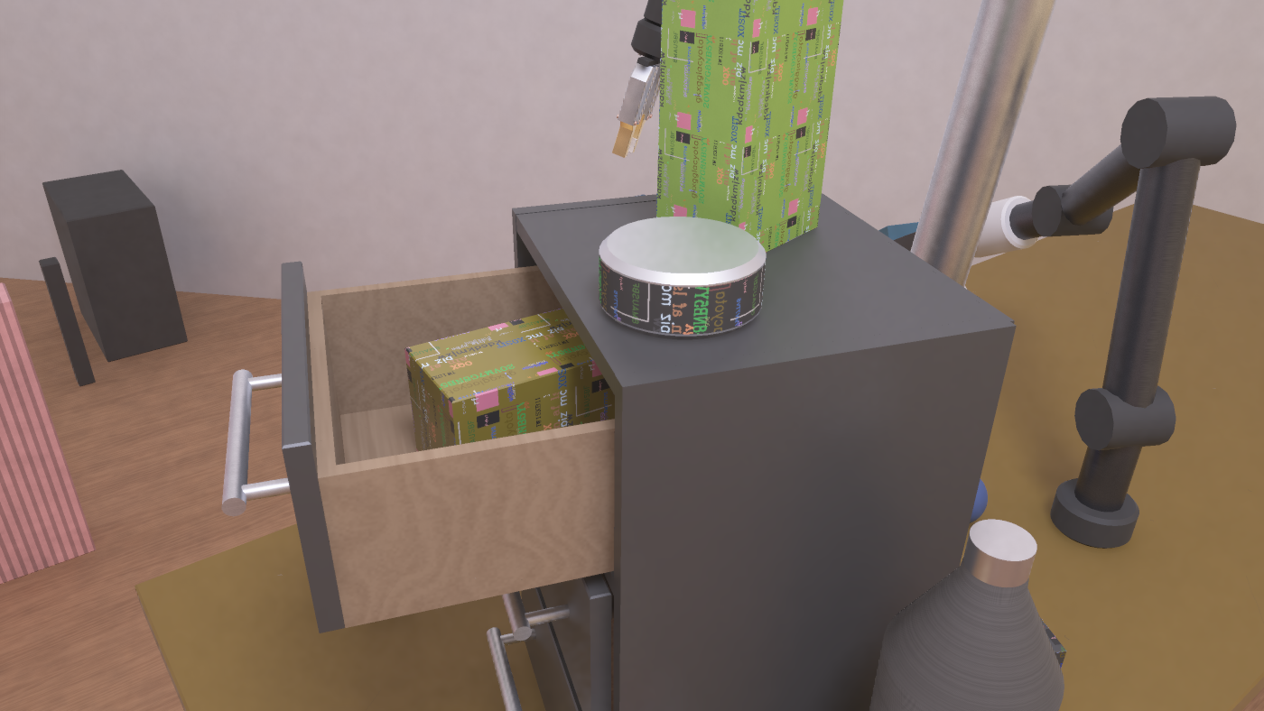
From where this photo was taken, how far away is the can at (681, 277)? About 44.2 cm.
What's the depth to pixel (433, 145)? Roughly 310.0 cm.
Estimate how far the can at (681, 277) lies from pixel (1258, 449) in the physical scene. My estimate is 93.5 cm.
